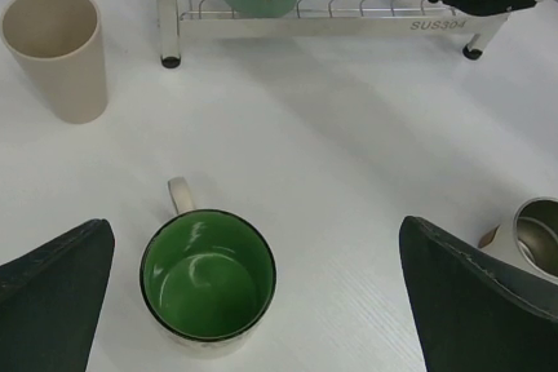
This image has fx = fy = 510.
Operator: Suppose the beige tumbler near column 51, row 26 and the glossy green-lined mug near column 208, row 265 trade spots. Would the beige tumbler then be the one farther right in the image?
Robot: yes
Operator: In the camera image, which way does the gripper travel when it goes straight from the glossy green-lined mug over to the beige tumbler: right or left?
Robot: left
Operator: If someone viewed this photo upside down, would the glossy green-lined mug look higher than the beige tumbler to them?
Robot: yes
